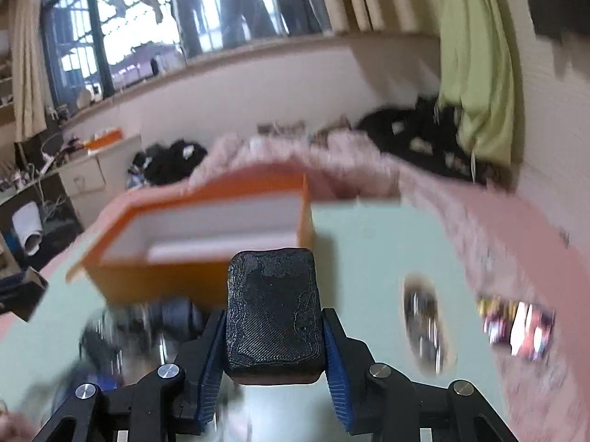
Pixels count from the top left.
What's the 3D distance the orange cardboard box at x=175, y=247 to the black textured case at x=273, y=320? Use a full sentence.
The distance from the orange cardboard box at x=175, y=247 to the black textured case at x=273, y=320 is 29.4 centimeters.
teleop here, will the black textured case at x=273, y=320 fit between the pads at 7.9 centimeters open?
yes
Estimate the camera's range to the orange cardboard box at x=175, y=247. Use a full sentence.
Along the camera's viewing axis, the orange cardboard box at x=175, y=247 is 36.9 centimeters out.
